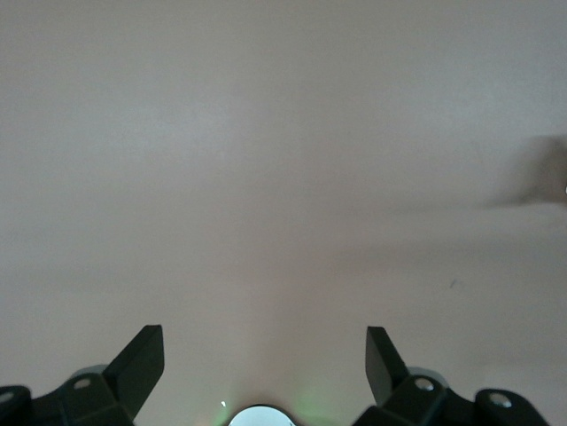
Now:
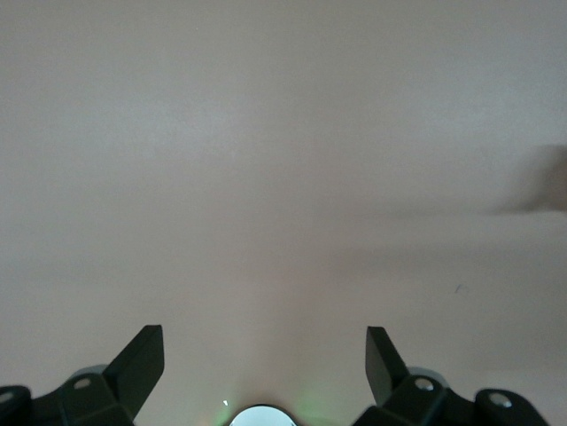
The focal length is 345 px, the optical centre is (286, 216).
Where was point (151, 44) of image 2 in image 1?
[138, 48]
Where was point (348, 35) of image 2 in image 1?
[334, 33]
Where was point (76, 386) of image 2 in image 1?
on the gripper
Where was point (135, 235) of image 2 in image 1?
[128, 239]
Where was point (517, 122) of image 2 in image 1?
[508, 115]
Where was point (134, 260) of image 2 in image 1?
[128, 264]
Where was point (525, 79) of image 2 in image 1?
[514, 71]
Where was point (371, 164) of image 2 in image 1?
[361, 161]
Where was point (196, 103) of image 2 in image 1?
[184, 105]
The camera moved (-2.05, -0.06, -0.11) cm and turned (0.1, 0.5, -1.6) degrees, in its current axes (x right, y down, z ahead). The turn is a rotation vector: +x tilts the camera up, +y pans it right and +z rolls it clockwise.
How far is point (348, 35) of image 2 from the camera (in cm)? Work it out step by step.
Same point in image 1: (334, 33)
Lens distortion: small
Corrected for the turn = (334, 33) rotated by (-0.1, -0.5, 1.6) degrees = (336, 35)
Disparity in x = 336 - 348 = -12 px
Pixels from centre = 336 - 286 = 50 px
Depth = (focal length * move right - pixels from centre * move ahead) / disparity = (345 * (-2.05) - 50 * (-0.11)) / (-12) = (-707.25 - (-5.5)) / (-12) = -701.75 / (-12) = 58.5 cm
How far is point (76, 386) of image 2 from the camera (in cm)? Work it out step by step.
Same point in image 1: it moves with the camera, so can't triangulate
Depth by eye ~ 10.3 cm
